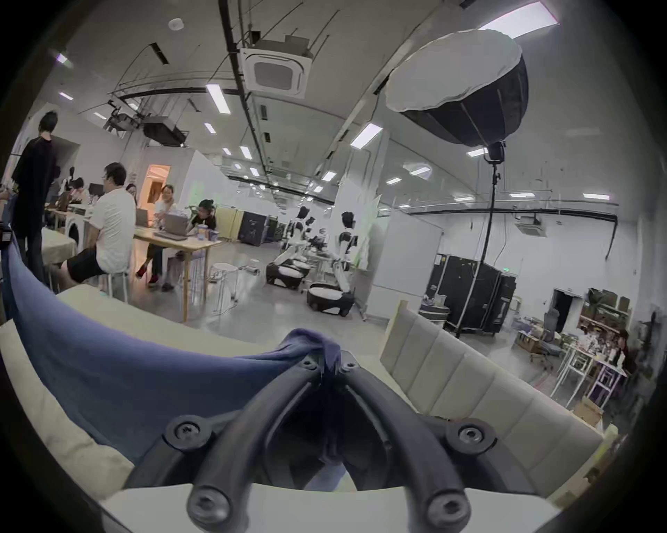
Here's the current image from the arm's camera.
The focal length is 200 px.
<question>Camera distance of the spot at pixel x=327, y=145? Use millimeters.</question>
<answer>6765 mm</answer>
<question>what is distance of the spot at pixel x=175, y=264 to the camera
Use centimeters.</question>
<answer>202.1 cm</answer>
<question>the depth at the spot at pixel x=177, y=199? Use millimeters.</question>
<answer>4843 mm</answer>
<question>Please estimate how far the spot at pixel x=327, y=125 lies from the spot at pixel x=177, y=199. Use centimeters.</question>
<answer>553.5 cm</answer>
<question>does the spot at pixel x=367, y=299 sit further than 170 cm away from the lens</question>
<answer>yes</answer>
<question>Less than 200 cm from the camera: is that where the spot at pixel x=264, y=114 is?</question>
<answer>no</answer>
